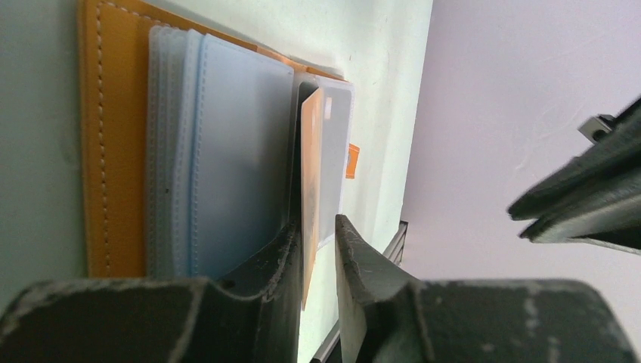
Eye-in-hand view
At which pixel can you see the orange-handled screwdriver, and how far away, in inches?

not in this picture

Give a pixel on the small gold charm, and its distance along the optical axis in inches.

not in the image

